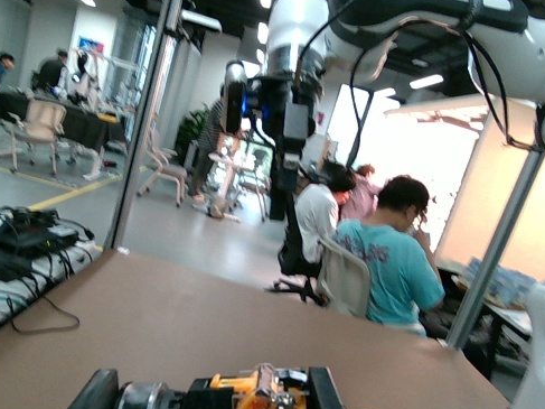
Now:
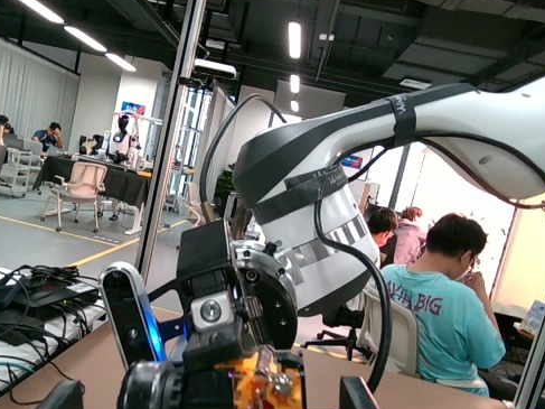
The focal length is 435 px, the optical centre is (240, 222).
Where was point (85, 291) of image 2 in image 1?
[67, 234]
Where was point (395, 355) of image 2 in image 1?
[348, 301]
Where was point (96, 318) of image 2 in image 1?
[77, 260]
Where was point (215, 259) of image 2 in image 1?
moved
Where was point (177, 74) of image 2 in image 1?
[162, 25]
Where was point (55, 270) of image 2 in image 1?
[36, 213]
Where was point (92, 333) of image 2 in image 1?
[76, 273]
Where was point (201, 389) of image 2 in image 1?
moved
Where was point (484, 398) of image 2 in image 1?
[422, 337]
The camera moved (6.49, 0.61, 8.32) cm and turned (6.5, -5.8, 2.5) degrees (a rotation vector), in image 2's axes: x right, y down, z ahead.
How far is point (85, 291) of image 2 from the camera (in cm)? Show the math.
Match in image 1: (67, 234)
Lens distortion: small
Corrected for the turn = (67, 234) rotated by (-6.5, 5.8, -2.5) degrees = (116, 289)
Parallax in x = 116 − 85 = 31 px
Pixels from centre = 116 − 240 = -124 px
Depth = (focal length × move right − pixels from centre × move ahead) ÷ parallax = (435 × 6.49 − (-124) × 8.32) ÷ 31 = (2823.15 − (-1031.68)) ÷ 31 = 3854.83 ÷ 31 = 124.3 cm
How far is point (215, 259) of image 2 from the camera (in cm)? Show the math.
Match in image 1: it moved, so can't triangulate
Depth ≈ 29.2 cm
